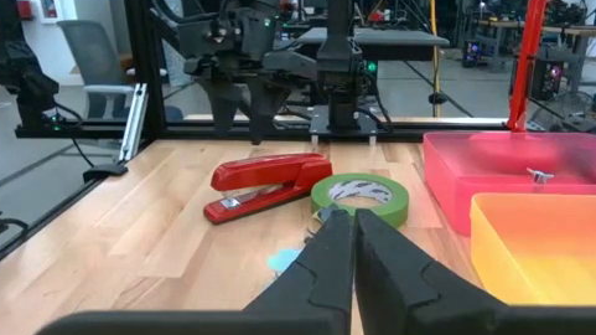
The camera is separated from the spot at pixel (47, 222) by 49.3 centimetres.
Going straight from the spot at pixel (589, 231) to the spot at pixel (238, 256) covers 35.8 centimetres.
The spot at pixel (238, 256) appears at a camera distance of 42.0 centimetres.
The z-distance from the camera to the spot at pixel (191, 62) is 50.2 centimetres.
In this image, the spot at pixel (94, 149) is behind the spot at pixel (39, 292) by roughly 43.4 centimetres.
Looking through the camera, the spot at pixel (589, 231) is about 39.2 centimetres away.
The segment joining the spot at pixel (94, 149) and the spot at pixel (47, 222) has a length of 34.7 centimetres.
